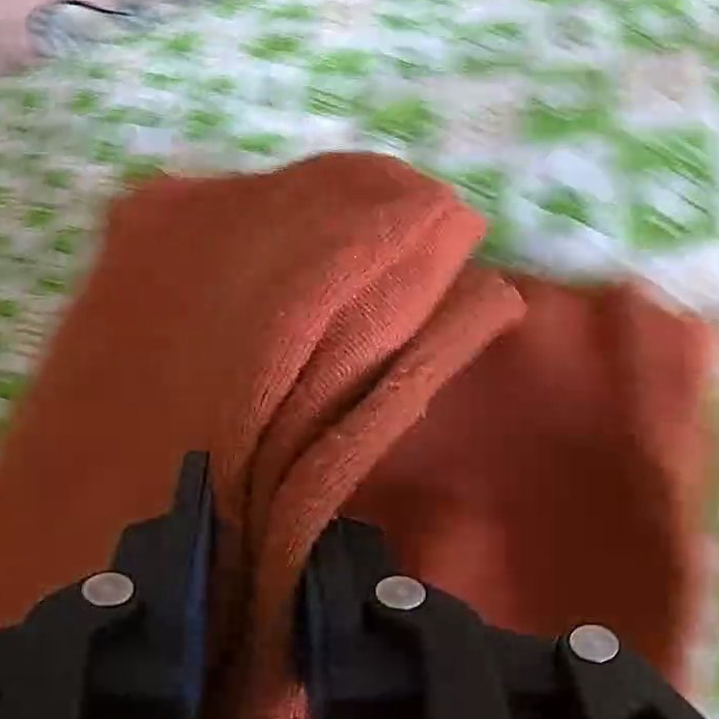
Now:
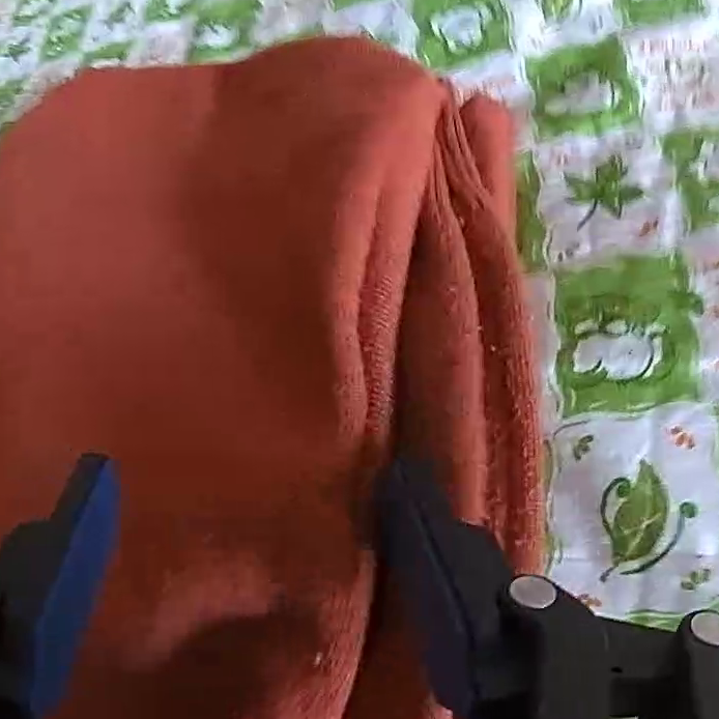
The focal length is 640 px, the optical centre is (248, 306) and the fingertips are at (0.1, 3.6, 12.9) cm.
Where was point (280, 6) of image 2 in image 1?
[463, 126]
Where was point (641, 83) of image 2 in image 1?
out of view
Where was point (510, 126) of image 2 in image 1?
[703, 343]
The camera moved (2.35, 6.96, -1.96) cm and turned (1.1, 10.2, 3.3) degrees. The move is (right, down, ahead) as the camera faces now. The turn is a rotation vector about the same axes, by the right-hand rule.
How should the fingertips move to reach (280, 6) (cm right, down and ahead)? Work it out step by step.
In image 1: (463, 126)
Lens distortion: too large to triangulate
Depth by eye ≈ 28.7 cm
Right of the camera ≈ 1.5 cm
Down from the camera ≈ -14.6 cm
From the fingertips = (right, down, depth) − fingertips = (1.5, -14.6, 28.7) − (0.1, 3.6, 12.9) = (1.4, -18.2, 15.8) cm
Would closing now pinch that exact spot? no
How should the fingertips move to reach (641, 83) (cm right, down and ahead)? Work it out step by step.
In image 1: out of view, so can't triangulate
Depth by eye ≈ 17.7 cm
Right of the camera ≈ 13.3 cm
Down from the camera ≈ -7.6 cm
From the fingertips = (right, down, depth) − fingertips = (13.3, -7.6, 17.7) − (0.1, 3.6, 12.9) = (13.2, -11.2, 4.8) cm
Would closing now pinch that exact spot? no
